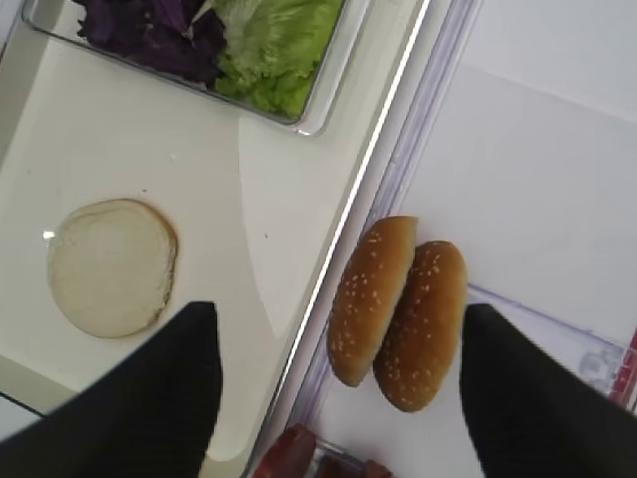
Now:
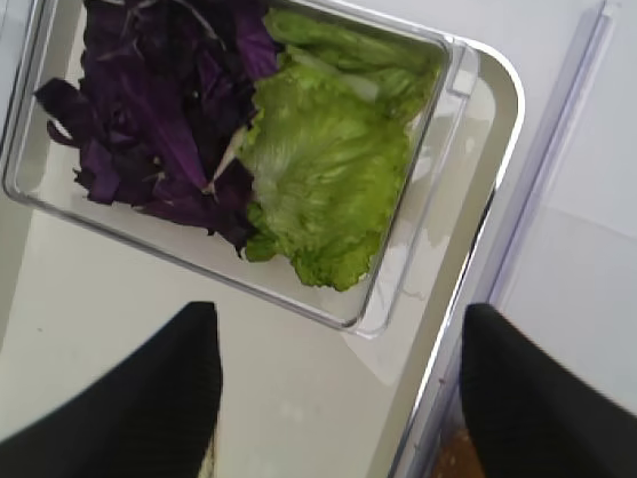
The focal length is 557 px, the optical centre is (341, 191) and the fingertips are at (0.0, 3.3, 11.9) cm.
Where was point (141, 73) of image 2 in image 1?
out of view
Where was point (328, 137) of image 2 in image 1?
out of view
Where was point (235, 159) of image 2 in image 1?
[210, 9]
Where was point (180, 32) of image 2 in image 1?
out of view
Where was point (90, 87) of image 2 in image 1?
out of view
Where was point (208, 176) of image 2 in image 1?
[188, 21]
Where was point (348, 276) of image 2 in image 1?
[297, 108]
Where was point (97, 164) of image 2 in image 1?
[99, 14]
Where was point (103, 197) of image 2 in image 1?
[101, 40]
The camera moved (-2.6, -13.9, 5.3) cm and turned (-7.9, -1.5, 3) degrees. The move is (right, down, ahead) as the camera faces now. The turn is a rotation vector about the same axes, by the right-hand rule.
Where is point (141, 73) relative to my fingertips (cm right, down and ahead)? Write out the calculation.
Same point in image 1: out of view, so can't triangulate
Depth ≈ 25.9 cm
Right of the camera = (x − centre x) × depth / focal length = (141 − 341) × 25.9 / 557 = -9.3 cm
Down from the camera = (y − centre y) × depth / focal length = (73 − 191) × 25.9 / 557 = -5.5 cm
From the fingertips = (right, down, depth) − fingertips = (-9.3, -5.5, 25.9) − (0.0, 3.3, 11.9) = (-9.3, -8.8, 14.0) cm
Would the fingertips close on that exact spot? no
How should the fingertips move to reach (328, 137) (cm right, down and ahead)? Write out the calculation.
Same point in image 1: out of view, so can't triangulate
Depth ≈ 25.6 cm
Right of the camera = (x − centre x) × depth / focal length = (328 − 341) × 25.6 / 557 = -0.6 cm
Down from the camera = (y − centre y) × depth / focal length = (137 − 191) × 25.6 / 557 = -2.5 cm
From the fingertips = (right, down, depth) − fingertips = (-0.6, -2.5, 25.6) − (0.0, 3.3, 11.9) = (-0.6, -5.8, 13.7) cm
Would the fingertips close on that exact spot? no
